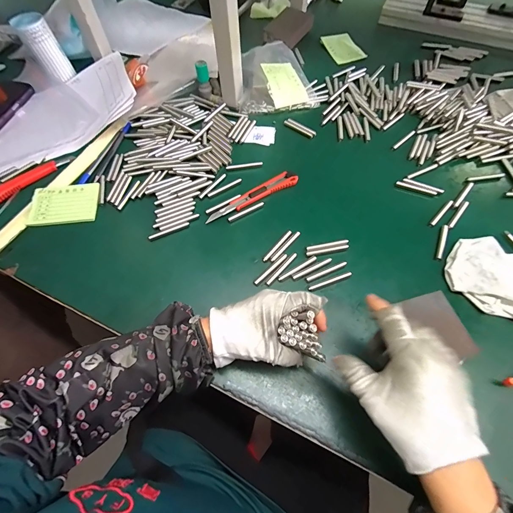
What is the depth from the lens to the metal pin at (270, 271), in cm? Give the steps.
Edge pixels: (254, 285), (287, 255)
True span across the line of sight ≈ 5.8 cm
Span in pixels = √((287 - 254)² + (285 - 255)²) = 45 px
Focal length ≈ 300 px
Distance from the camera = focal length × true span / span in pixels = 300 × 5.8 / 45 = 38.7 cm
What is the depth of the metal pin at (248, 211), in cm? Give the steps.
Edge pixels: (228, 220), (264, 203)
True span across the line of sight ≈ 5.9 cm
Span in pixels = √((264 - 228)² + (220 - 203)²) = 40 px
Distance from the camera = focal length × true span / span in pixels = 300 × 5.9 / 40 = 44.2 cm
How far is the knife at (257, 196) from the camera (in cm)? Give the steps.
Edge pixels: (206, 220), (298, 176)
True span across the line of sight ≈ 15.2 cm
Span in pixels = √((298 - 206)² + (220 - 176)²) = 102 px
Distance from the camera = focal length × true span / span in pixels = 300 × 15.2 / 102 = 44.7 cm
